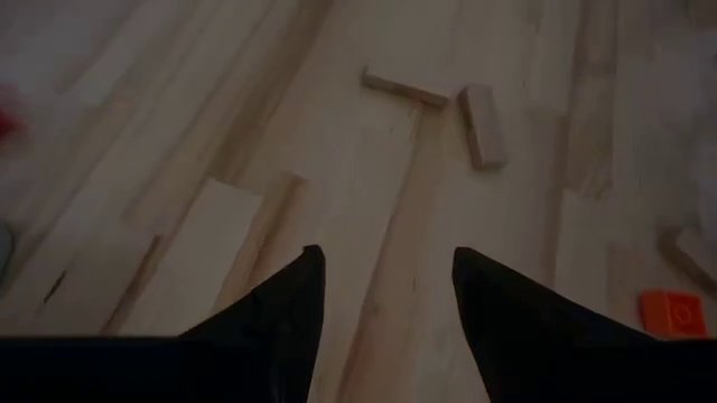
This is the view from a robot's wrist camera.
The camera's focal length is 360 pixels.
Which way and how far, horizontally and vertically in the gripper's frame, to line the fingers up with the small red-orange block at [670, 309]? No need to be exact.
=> 22 cm to the right, 11 cm down
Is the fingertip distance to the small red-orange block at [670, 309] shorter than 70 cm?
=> yes
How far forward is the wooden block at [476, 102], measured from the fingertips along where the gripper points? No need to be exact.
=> 23 cm
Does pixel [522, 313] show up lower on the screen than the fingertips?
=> yes
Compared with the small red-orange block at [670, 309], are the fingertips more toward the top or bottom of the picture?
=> top
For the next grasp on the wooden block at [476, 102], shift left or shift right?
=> right
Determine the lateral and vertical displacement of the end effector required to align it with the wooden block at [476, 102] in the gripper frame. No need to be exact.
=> 9 cm to the right, 3 cm up
